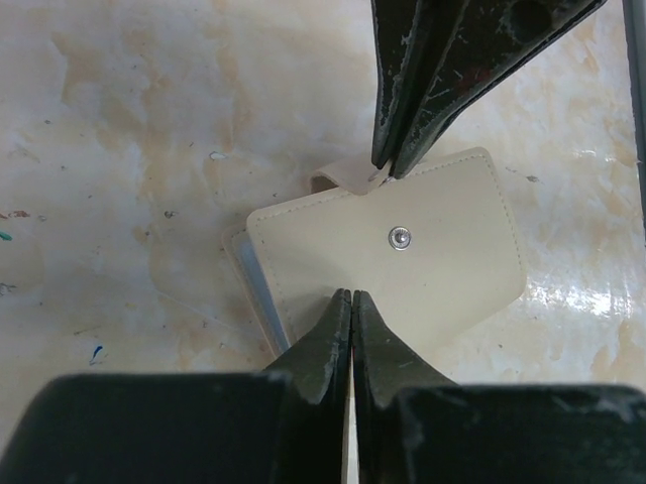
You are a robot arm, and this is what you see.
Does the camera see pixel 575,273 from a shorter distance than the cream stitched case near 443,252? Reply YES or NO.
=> NO.
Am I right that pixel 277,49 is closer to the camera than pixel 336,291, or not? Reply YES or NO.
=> NO.
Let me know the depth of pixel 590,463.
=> 2.8 cm.
